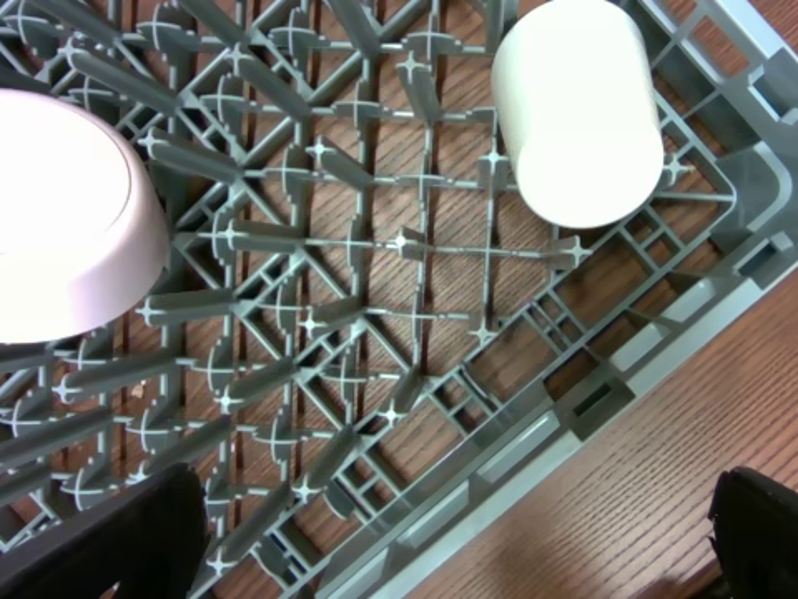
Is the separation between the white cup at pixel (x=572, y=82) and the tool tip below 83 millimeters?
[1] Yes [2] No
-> [2]
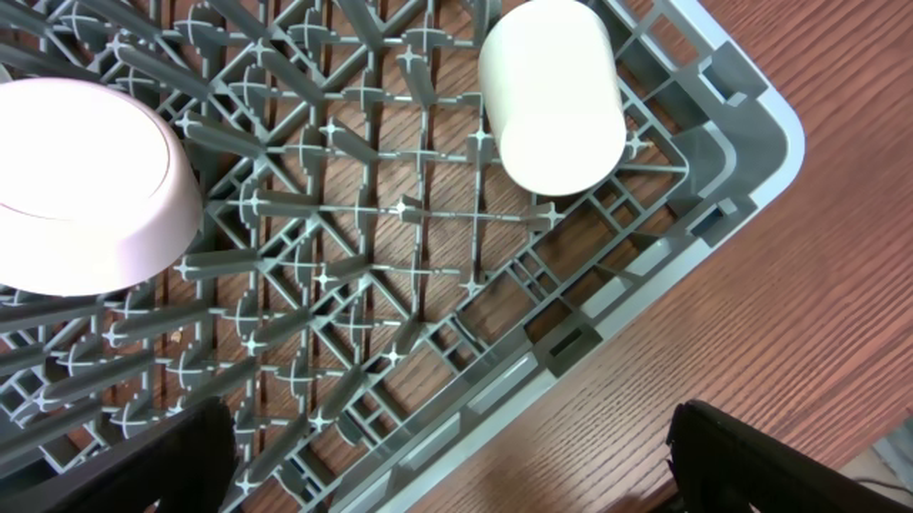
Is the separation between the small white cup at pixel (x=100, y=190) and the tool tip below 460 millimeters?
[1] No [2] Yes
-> [2]
